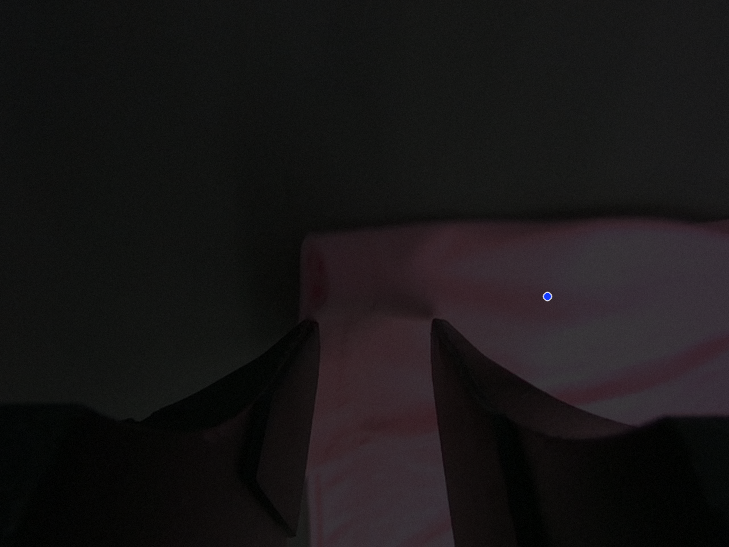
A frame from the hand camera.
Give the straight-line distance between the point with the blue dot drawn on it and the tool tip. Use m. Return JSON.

{"estimate_m": 0.087}

